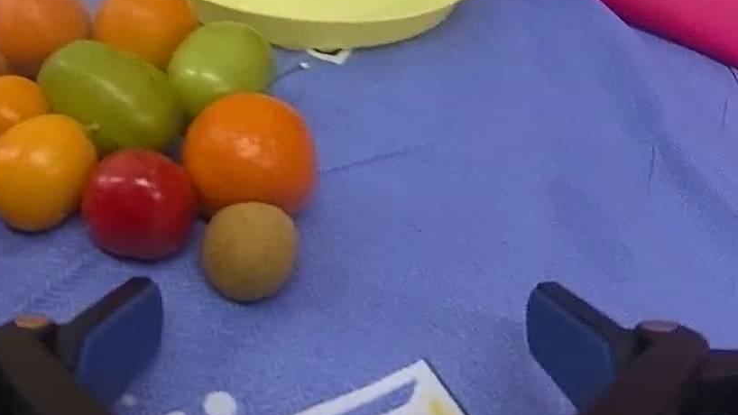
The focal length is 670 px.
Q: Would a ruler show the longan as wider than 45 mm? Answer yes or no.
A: No
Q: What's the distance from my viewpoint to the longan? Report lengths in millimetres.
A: The depth of the longan is 167 mm.
